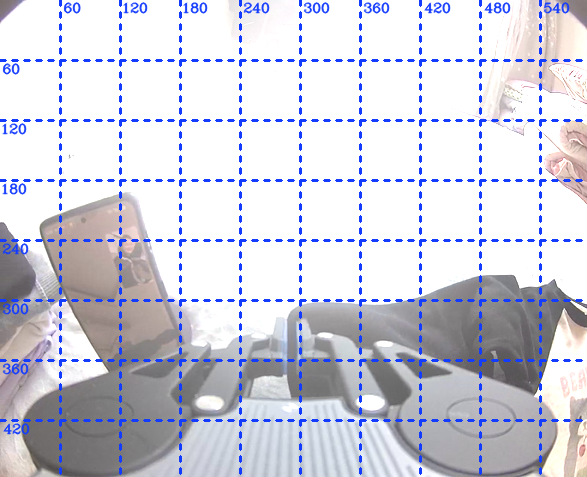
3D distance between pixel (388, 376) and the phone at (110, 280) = 164 millimeters
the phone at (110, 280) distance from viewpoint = 149 millimeters
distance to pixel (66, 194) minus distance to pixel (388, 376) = 361 millimeters
